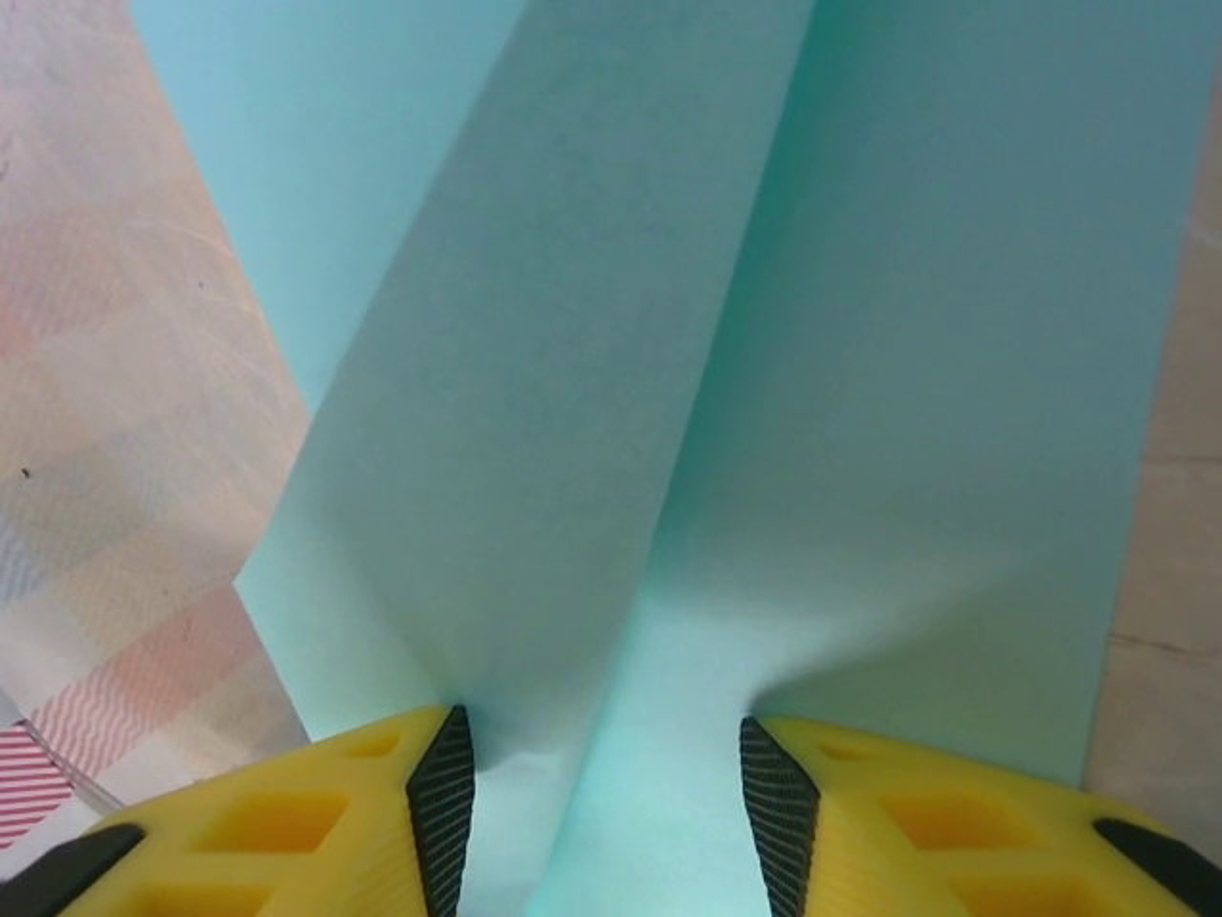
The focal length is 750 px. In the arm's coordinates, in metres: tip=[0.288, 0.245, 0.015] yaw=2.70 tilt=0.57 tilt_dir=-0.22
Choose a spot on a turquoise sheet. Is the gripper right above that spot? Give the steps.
Turquoise sheet: at (875, 543)
Spot straight below the gripper: (646, 698)
Offset right in the image ≈ 0.023 m
Offset up in the image ≈ 0.036 m
Image right, in the arm's axes = (cos(yaw), sin(yaw)) = (cos(2.70), sin(2.70)) = (-0.904, 0.427)
Image up, in the arm's axes = (-sin(yaw), cos(yaw)) = (-0.427, -0.904)
Move = offset right · image right + offset up · image up = 0.023 · (-0.904, 0.427) + 0.036 · (-0.427, -0.904) = (-0.036, -0.023) m
Target = tip + move = (0.288, 0.245) + (-0.036, -0.023) = (0.252, 0.222) m
Length of the move = √((-0.036)² + (-0.023)²) = 0.043 m
Lined up (within 0.02 m)? 0.043 ≥ 0.02, so no
